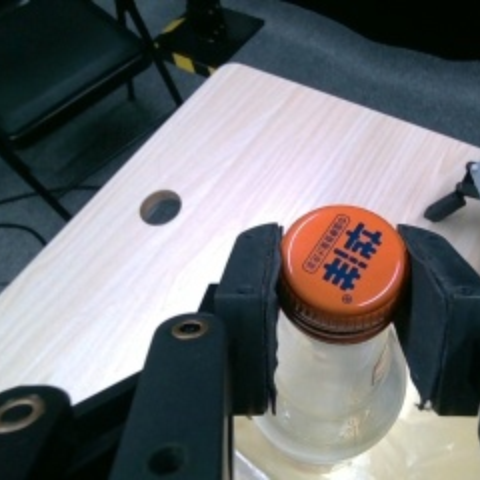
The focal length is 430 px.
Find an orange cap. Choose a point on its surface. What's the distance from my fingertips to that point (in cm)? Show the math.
Where the fingertips would meet: at (341, 265), depth ≈ 11.2 cm
Orange cap: at (345, 257), depth ≈ 9.1 cm
Forward = object depth - fingertip depth = 9.1 - 11.2 = -2.1 cm
Right of the fingertips ≈ -0.1 cm
Down from the fingertips ≈ -0.3 cm
Distance = √(forward² + right² + down²) = √((-2.1)² + (-0.1)² + (-0.3)²) = 2.1 cm
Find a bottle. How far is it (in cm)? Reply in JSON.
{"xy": [341, 373], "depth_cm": 11.2}
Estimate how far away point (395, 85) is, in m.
1.400
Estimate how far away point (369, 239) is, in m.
0.094
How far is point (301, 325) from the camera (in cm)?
9.2
